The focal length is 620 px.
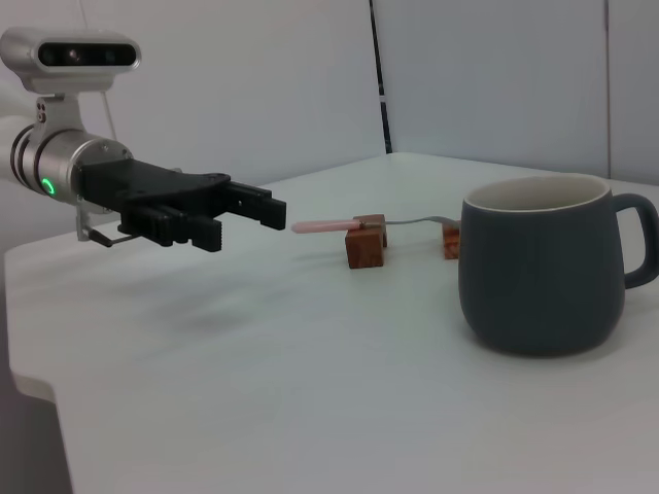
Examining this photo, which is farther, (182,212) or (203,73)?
(203,73)

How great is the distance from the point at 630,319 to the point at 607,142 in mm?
361

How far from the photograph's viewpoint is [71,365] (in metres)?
0.430

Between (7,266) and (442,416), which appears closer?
(442,416)

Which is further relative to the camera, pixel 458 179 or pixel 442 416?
pixel 458 179

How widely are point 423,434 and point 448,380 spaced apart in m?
0.050

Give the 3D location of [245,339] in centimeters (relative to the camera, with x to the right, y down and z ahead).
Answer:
(-6.3, 6.3, 43.1)

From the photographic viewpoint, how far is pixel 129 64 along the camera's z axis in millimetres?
449

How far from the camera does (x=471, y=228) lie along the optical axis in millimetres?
355

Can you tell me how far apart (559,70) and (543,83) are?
28 mm

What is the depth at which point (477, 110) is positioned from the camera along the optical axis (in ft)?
2.729

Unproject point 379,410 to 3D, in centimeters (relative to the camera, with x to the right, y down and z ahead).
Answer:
(2.2, 8.5, 32.6)

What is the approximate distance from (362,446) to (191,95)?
0.673m

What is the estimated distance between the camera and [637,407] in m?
0.300

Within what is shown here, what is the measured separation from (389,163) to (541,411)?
0.666m

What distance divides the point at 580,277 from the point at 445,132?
1.950 ft

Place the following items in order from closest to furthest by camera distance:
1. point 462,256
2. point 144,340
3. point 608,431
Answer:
point 608,431
point 462,256
point 144,340

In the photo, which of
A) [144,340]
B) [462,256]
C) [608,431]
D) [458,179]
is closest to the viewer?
[608,431]

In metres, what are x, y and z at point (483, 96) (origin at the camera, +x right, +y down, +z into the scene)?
(0.190, -0.198, 0.813)

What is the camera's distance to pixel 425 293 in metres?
0.460

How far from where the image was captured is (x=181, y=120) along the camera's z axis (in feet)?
2.836

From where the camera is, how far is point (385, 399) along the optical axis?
0.335m

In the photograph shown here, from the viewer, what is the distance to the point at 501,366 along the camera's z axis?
1.148ft
